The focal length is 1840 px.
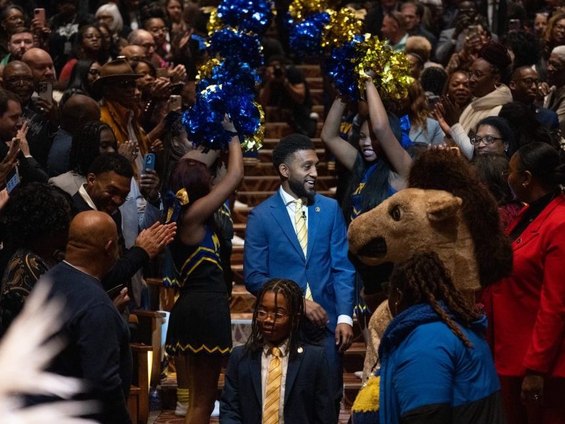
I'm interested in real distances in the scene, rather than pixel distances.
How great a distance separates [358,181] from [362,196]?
0.48 m

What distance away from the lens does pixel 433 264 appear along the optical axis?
5.47 meters

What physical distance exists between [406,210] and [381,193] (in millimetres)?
3967

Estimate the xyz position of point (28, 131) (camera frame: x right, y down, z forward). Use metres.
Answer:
(-1.82, -0.58, 13.13)

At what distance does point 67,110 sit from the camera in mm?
12769

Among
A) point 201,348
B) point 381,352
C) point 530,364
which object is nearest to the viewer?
point 381,352

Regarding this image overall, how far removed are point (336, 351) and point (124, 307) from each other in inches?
70.6

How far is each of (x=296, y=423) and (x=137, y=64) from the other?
8.31m

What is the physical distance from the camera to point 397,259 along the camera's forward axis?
6.17 meters

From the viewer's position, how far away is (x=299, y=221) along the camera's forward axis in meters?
10.1

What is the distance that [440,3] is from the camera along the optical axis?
2534 centimetres

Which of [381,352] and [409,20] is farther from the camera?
[409,20]

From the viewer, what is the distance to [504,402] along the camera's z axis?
26.4 ft

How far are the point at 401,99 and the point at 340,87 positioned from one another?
465mm

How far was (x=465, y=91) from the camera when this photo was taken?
636 inches

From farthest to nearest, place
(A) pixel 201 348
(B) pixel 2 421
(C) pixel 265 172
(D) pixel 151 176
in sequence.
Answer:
(C) pixel 265 172 → (D) pixel 151 176 → (A) pixel 201 348 → (B) pixel 2 421

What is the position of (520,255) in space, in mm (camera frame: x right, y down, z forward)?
(1026, 187, 7891)

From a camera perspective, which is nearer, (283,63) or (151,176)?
(151,176)

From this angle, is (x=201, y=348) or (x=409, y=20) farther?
(x=409, y=20)

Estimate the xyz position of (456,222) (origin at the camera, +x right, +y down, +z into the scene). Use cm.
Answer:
(57, 4, 605)

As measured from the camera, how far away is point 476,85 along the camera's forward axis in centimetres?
1482

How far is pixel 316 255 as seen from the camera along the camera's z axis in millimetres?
9929

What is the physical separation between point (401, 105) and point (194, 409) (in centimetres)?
286
